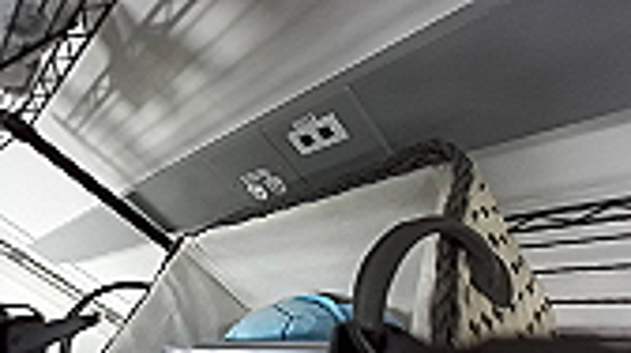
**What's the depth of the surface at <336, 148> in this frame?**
356 millimeters

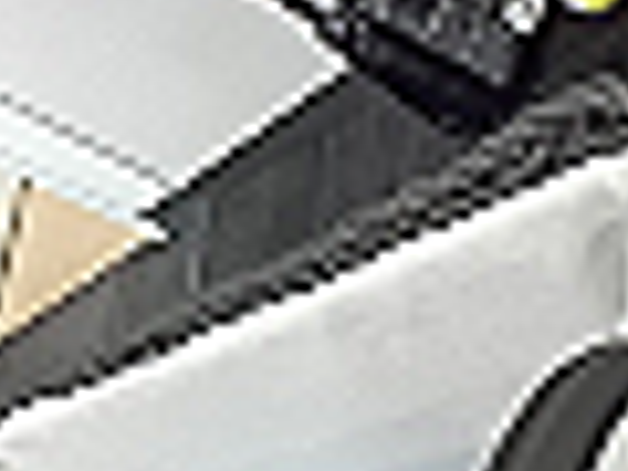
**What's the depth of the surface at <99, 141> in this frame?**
2102 millimeters

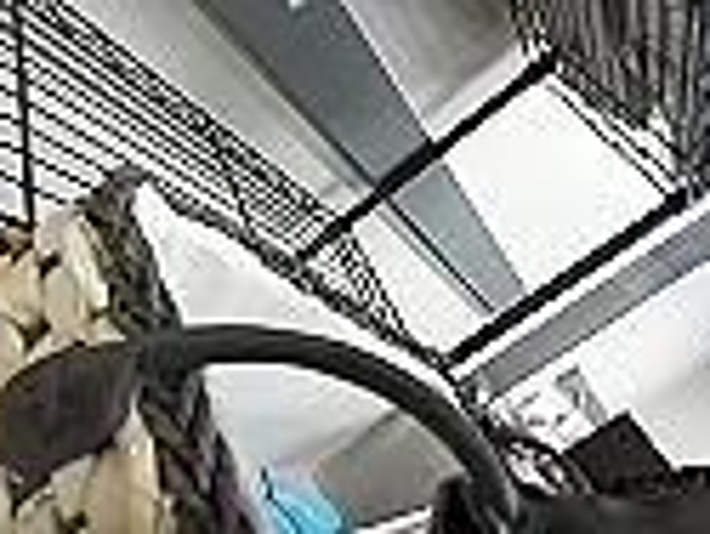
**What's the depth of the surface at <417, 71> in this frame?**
815 millimeters

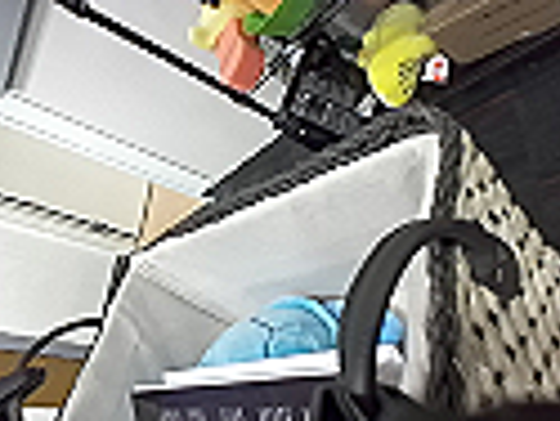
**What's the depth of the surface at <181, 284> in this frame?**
442 millimeters

